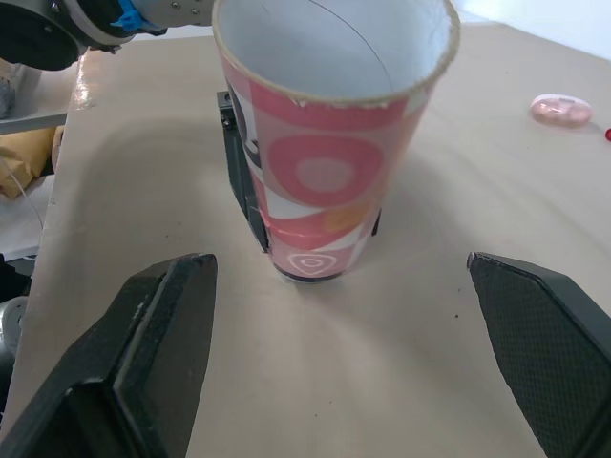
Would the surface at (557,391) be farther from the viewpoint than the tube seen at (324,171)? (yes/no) no
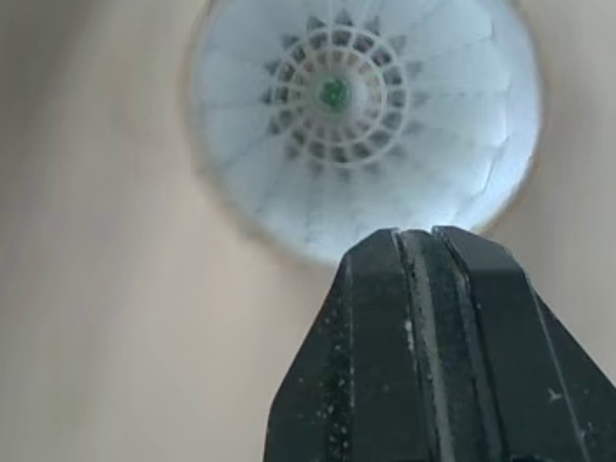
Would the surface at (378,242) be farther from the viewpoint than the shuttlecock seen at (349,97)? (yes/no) no
